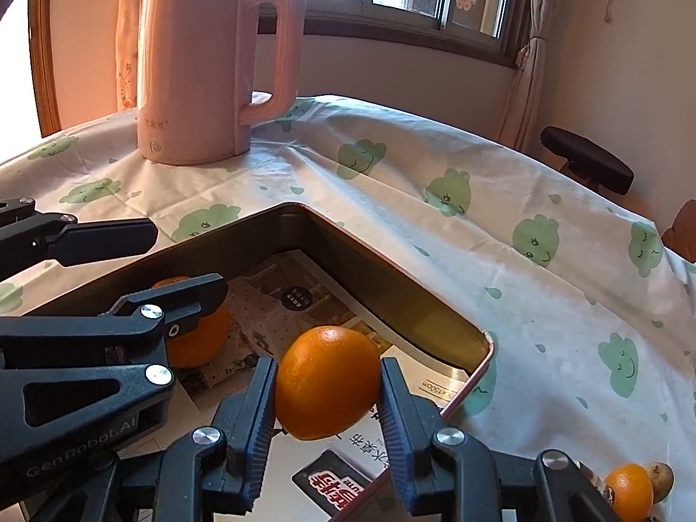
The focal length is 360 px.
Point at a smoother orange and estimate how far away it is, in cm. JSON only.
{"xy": [327, 382], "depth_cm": 9.9}
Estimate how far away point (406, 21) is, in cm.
125.1
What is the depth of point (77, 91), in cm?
72.5
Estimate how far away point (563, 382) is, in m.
0.186
